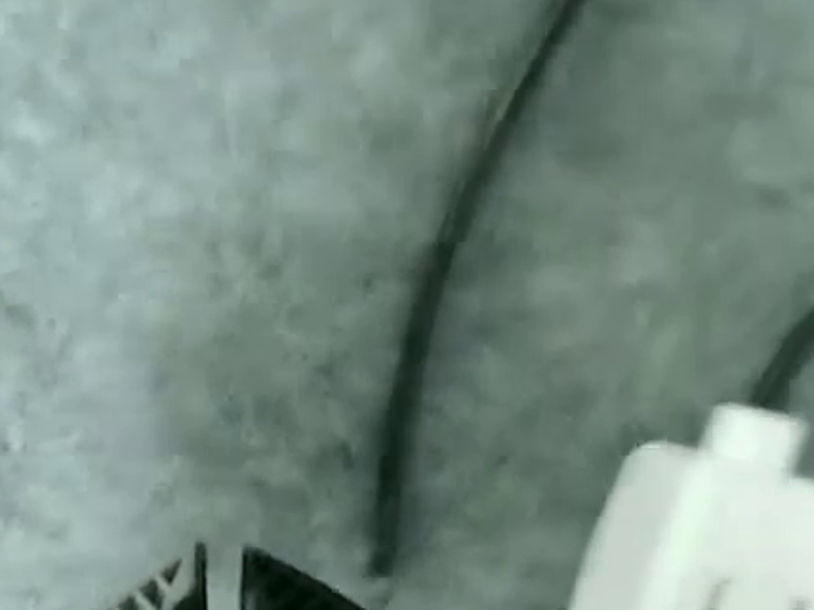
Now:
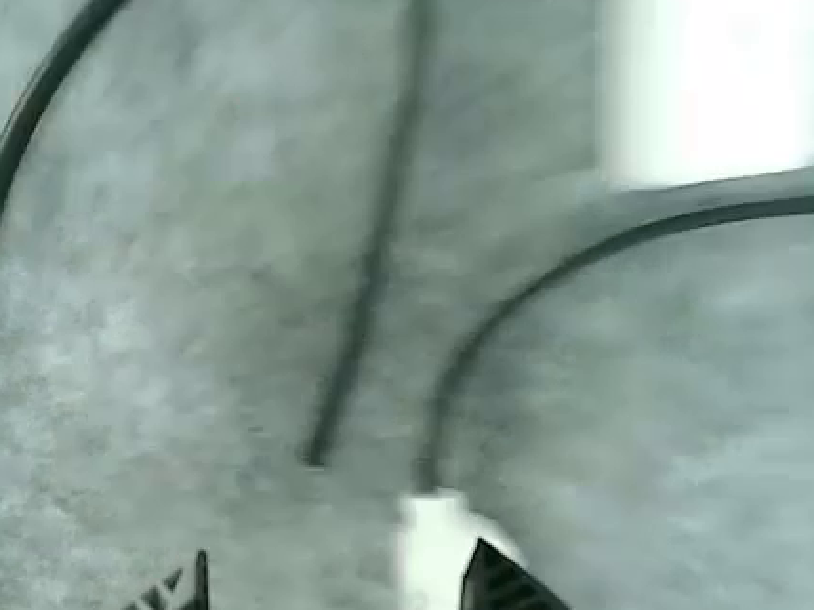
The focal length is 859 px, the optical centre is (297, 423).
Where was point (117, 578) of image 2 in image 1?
[570, 575]
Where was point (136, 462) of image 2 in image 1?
[624, 431]
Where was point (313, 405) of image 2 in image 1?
out of view
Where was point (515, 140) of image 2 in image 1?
out of view
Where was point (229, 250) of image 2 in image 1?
[811, 157]
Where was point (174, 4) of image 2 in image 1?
out of view
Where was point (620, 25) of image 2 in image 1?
out of view
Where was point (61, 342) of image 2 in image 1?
[564, 265]
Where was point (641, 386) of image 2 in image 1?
out of view
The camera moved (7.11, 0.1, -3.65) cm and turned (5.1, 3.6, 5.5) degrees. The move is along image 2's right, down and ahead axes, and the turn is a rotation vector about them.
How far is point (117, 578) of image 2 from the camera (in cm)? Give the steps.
In image 1: (570, 575)
Lens distortion: small
With the camera's turn undone = (570, 575) rotated by (-5.1, -3.6, -5.5) degrees = (533, 627)
Parallax in x = 533 - 117 = 416 px
Pixels from centre = 533 - 297 = 236 px
Depth = (focal length * move right - pixels from centre * move ahead) / parallax = (859 * 7.11 - 236 * (-3.65)) / 416 = (6107.49 - (-861.4)) / 416 = 6968.89 / 416 = 16.8 cm
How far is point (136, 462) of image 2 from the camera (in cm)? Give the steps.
In image 1: (624, 431)
Lens distortion: small
With the camera's turn undone = (624, 431) rotated by (-5.1, -3.6, -5.5) degrees = (567, 478)
Parallax in x = 567 - 136 = 431 px
Pixels from centre = 567 - 297 = 270 px
Depth = (focal length * move right - pixels from centre * move ahead) / parallax = (859 * 7.11 - 270 * (-3.65)) / 431 = (6107.49 - (-985.5)) / 431 = 7092.99 / 431 = 16.5 cm
